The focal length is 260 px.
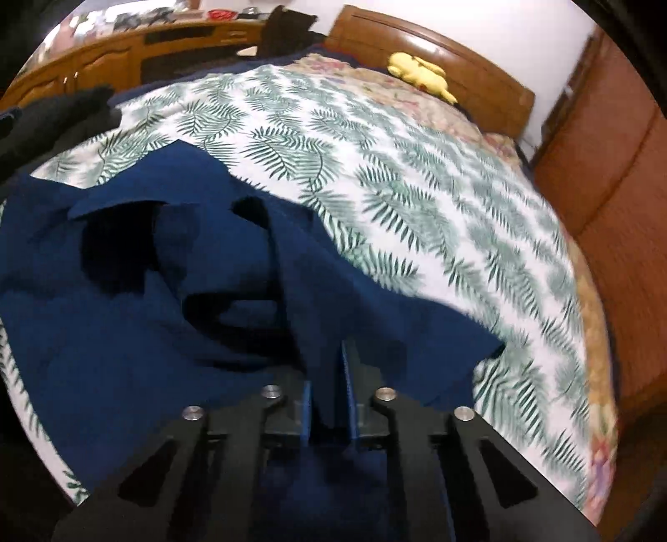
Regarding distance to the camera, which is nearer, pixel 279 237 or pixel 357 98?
pixel 279 237

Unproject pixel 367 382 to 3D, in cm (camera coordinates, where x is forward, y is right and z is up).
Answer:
(8.4, 1.5, -3.7)

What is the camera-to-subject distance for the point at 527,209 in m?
0.482

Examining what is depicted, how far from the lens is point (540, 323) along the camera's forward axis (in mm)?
295

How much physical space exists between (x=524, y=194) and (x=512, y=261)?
344 mm

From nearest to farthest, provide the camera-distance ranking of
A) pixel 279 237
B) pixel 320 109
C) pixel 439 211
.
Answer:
1. pixel 279 237
2. pixel 439 211
3. pixel 320 109

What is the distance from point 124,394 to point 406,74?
168.7 centimetres

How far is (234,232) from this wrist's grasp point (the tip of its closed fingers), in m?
0.084

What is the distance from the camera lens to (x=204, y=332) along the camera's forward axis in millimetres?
149

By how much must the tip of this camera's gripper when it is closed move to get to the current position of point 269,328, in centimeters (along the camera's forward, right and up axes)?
(0.7, -3.2, 0.8)

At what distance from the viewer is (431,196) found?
0.412m

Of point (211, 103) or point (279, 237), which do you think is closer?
point (279, 237)

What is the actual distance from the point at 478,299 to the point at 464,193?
0.278 m

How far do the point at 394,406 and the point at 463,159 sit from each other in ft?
2.512

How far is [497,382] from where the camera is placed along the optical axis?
222 millimetres

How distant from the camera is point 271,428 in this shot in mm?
64

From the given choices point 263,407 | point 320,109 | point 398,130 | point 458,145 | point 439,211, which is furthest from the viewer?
point 458,145

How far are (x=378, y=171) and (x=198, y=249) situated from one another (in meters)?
0.359

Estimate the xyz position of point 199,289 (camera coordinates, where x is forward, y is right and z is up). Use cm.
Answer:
(13.2, -7.0, -0.8)

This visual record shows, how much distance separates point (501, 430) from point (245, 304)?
0.268 m

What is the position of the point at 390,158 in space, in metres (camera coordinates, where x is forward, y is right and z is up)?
(0.455, 0.128, 0.231)

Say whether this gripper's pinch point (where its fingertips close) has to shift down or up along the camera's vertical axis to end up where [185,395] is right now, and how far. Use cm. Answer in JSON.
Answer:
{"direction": "down", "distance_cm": 3.7}

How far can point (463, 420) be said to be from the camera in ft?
0.197

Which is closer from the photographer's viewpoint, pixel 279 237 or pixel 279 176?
pixel 279 237

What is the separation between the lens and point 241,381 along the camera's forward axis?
0.142m

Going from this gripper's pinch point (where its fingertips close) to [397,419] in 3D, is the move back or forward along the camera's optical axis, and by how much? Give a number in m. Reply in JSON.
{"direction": "back", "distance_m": 0.064}

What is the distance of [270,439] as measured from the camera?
0.062 meters
